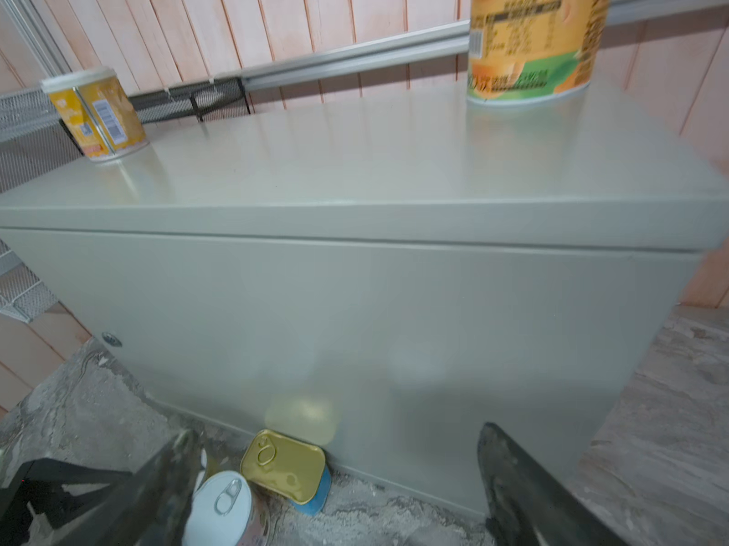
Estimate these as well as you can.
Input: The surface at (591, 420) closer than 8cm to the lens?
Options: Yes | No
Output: No
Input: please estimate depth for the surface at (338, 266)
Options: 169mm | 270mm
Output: 169mm
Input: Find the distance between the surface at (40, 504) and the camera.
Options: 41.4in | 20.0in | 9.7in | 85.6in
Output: 9.7in
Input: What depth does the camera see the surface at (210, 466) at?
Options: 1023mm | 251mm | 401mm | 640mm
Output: 401mm
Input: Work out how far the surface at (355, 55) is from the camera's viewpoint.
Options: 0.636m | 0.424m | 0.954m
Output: 0.424m
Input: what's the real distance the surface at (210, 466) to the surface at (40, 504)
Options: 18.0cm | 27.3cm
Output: 18.0cm
